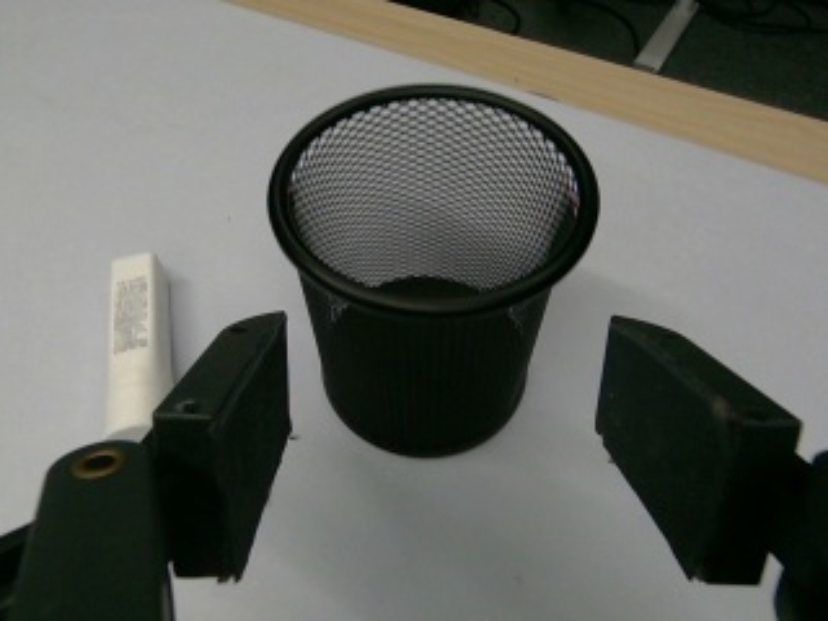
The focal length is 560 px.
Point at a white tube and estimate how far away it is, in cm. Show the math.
Pixel: (141, 368)
Edges: (109, 346), (168, 347)
Span in pixels = √((168 - 109)² + (347 - 346)²) = 59 px
True span ≈ 2.2 cm
Depth = focal length × true span / span in pixels = 560 × 2.2 / 59 = 20.9 cm
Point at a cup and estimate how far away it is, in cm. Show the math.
Pixel: (433, 200)
Edges: (339, 415), (482, 90)
Span in pixels = √((482 - 339)² + (415 - 90)²) = 355 px
True span ≈ 12.3 cm
Depth = focal length × true span / span in pixels = 560 × 12.3 / 355 = 19.4 cm
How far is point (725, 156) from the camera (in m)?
0.30
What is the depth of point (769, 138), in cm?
34.3
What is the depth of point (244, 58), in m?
0.38
